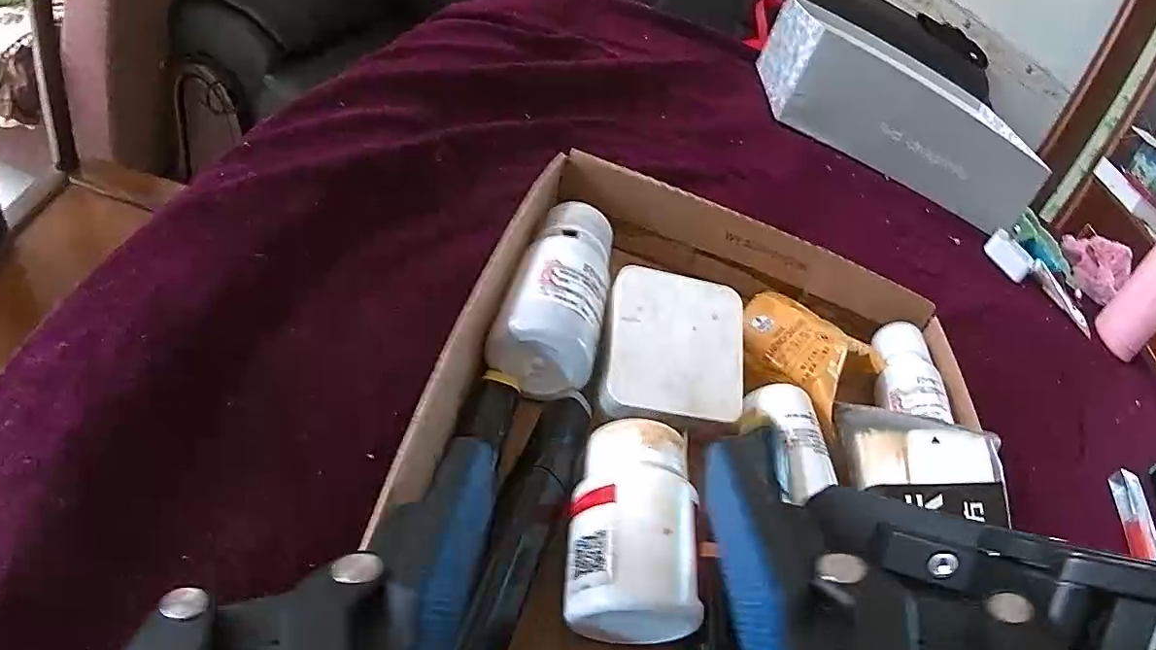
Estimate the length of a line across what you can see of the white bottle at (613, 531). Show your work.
True size ≈ 3.0 cm
Edges: (567, 531), (696, 531)
Size in pixels = 696 - 567 = 129 px
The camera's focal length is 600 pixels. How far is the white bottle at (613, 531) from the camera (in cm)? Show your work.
Depth = focal length * true size / size in pixels = 600 * 3.0 / 129 = 14.0 cm
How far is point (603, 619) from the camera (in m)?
0.119
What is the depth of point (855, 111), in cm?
45.6
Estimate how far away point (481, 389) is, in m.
0.170
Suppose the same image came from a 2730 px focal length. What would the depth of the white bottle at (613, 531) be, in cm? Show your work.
Depth = focal length * true size / size in pixels = 2730 * 3.0 / 129 = 63.5 cm
